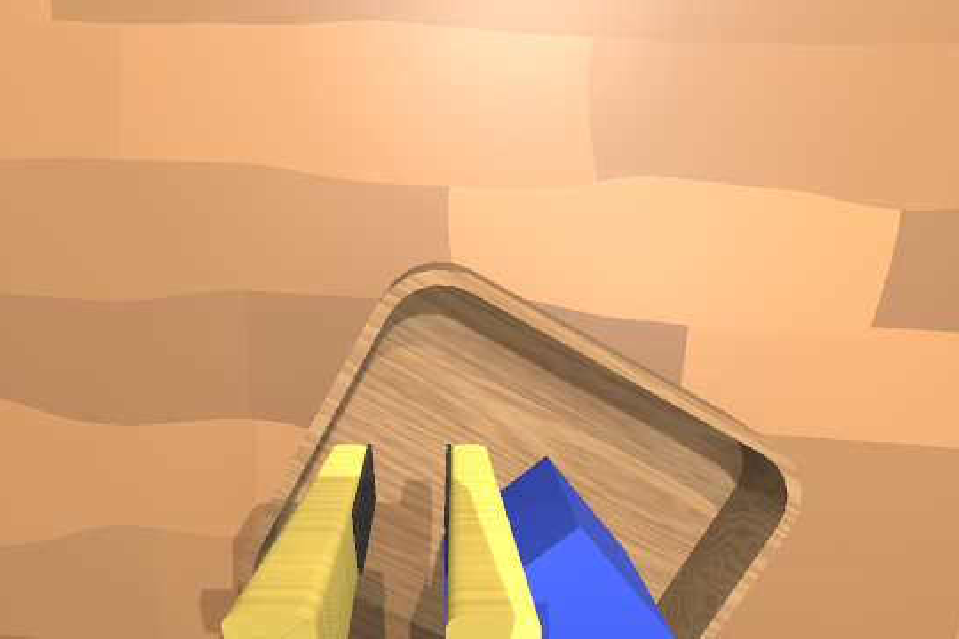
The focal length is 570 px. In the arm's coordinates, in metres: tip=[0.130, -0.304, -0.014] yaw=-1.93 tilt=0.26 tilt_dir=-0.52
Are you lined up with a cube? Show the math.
Cube: pixel (574, 563)
Going straight down, the gripper lands at: (420, 371)
Gap right in the image ~ 0.041 m
Gap up in the image ~ -0.041 m
Image right, in the arm's axes = (cos(yaw), sin(yaw)) = (cos(-1.93), sin(-1.93)) = (-0.352, -0.936)
Image up, in the arm's axes = (-sin(yaw), cos(yaw)) = (0.936, -0.352)
Move = gap right * image right + gap up * image up = 0.041 * (-0.352, -0.936) + (-0.041) * (0.936, -0.352) = (-0.053, -0.024) m
New position = tip + move = (0.130, -0.304) + (-0.053, -0.024) = (0.077, -0.328) m
Length of the move = sqrt((-0.053)**2 + (-0.024)**2) = 0.058 m
Lined up (within 0.02 m)? 0.058 >= 0.02, so no
